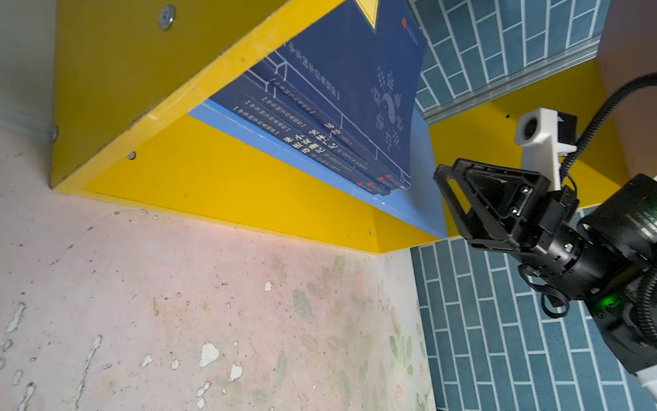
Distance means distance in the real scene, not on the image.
Question: Judging from the image, how far is the point at <231, 224> from the point at <387, 320>? Use a full sentence.
Answer: The direct distance between the point at <231, 224> and the point at <387, 320> works out to 394mm.

Question: Is the point at <505, 232> farther from the camera than the point at <67, 189>, or is it the other way around? Use a full sentence.
Answer: As for the point at <505, 232> and the point at <67, 189>, the farther away is the point at <505, 232>.

Question: Is the point at <231, 224> or the point at <111, 213> the nearer one? Use a full sentence.
Answer: Of the two, the point at <231, 224> and the point at <111, 213>, the one nearest the camera is the point at <111, 213>.

Question: Tell me whether the point at <400, 154> is closer to the camera than the point at <259, 98>. Reply YES or NO.
Answer: NO

Question: Range to the point at <387, 320>? Use a full sentence.
Answer: The scene depth at the point at <387, 320> is 603mm.

Question: What's the straight distance from the point at <259, 98> over to the point at <400, 154>? Use a full sentence.
Answer: Between the point at <259, 98> and the point at <400, 154>, the distance is 149mm.

